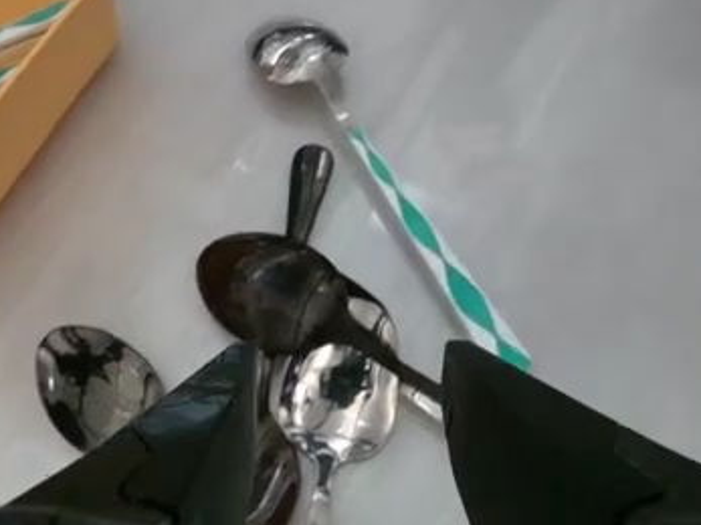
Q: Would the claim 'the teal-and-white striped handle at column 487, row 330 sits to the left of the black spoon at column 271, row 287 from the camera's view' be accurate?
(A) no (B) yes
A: (A)
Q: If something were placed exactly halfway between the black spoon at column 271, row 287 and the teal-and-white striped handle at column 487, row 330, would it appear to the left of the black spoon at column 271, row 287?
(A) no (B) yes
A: (A)
